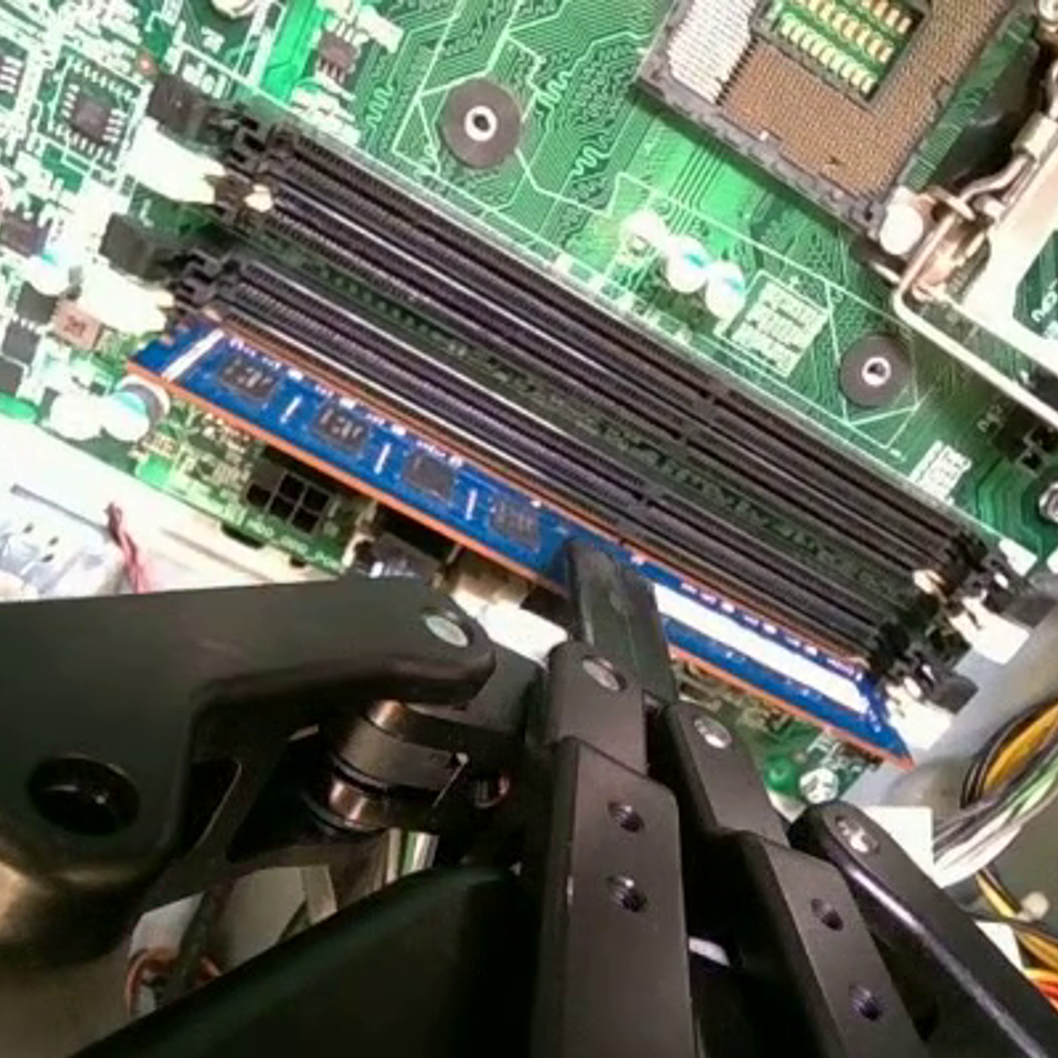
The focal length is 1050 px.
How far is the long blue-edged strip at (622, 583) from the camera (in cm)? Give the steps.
True span ~ 13.2 cm
Edge pixels: (159, 339), (889, 724)
Span in pixels = sqrt((889 - 159)**2 + (724 - 339)**2) = 825 px
Depth = focal length * true span / span in pixels = 1050 * 13.2 / 825 = 16.8 cm
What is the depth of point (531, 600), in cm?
17.0
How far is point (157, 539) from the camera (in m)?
0.205
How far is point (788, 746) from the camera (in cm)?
21.3
